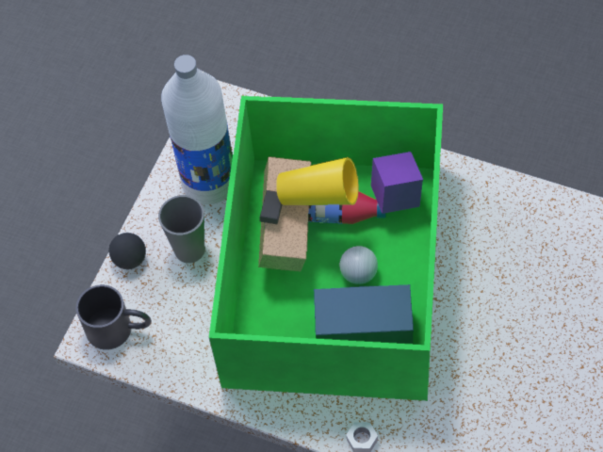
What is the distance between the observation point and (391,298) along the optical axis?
2.144 meters

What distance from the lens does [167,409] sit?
2.820 meters

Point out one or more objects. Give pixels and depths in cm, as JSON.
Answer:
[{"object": "block", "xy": [270, 208], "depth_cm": 217.2}, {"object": "ball", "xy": [358, 265], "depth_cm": 220.2}]

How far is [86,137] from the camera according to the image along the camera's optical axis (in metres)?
3.140

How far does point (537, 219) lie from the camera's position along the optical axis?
90.08 inches

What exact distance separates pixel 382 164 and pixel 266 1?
3.766ft

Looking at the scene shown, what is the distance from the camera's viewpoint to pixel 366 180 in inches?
92.01

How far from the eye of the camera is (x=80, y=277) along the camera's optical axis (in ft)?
9.751

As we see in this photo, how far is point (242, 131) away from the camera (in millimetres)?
2209

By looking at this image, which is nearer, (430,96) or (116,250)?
(116,250)

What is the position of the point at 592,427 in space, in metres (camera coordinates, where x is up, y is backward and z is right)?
(-0.285, -2.115, 0.411)

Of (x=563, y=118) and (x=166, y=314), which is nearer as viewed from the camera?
(x=166, y=314)

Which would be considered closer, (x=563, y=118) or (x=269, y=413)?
(x=269, y=413)

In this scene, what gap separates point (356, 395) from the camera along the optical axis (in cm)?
215.6

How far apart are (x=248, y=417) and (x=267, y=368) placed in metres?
0.095

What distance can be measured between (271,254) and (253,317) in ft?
0.379

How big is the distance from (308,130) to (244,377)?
40.0 cm

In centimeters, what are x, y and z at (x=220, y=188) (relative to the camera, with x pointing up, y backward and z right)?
(5.7, -230.5, -12.6)
